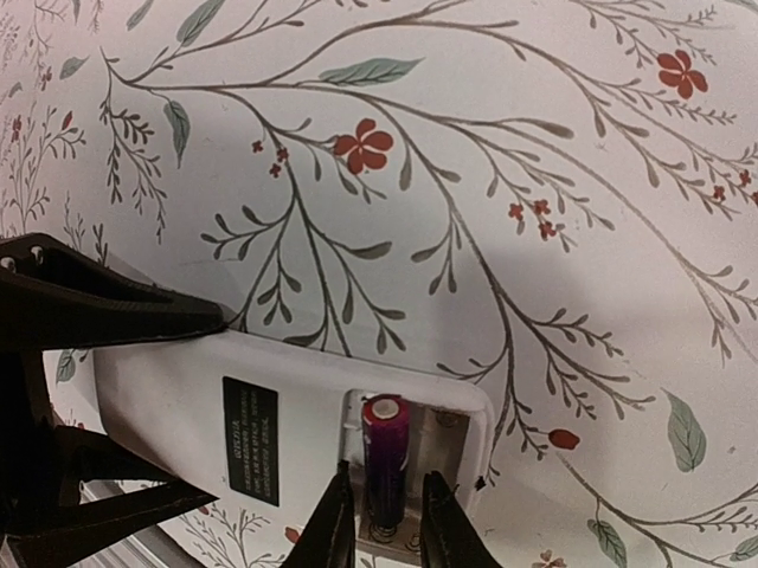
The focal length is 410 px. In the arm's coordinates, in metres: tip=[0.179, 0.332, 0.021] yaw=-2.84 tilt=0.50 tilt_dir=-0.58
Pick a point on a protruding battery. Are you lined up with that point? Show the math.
Protruding battery: at (385, 411)
Going straight down, the gripper lands at: (386, 488)
Gap right in the image ≈ 0.004 m
Gap up in the image ≈ 0.027 m
Image right, in the arm's axes = (cos(yaw), sin(yaw)) = (cos(-2.84), sin(-2.84)) = (-0.955, -0.297)
Image up, in the arm's axes = (-sin(yaw), cos(yaw)) = (0.297, -0.955)
Move = gap right × image right + gap up × image up = 0.004 × (-0.955, -0.297) + 0.027 × (0.297, -0.955) = (0.004, -0.027) m
Target = tip + move = (0.179, 0.332) + (0.004, -0.027) = (0.183, 0.305) m
Distance to move = √(0.004² + (-0.027)²) = 0.027 m
Lined up (within 0.02 m)? 0.027 ≥ 0.02, so no
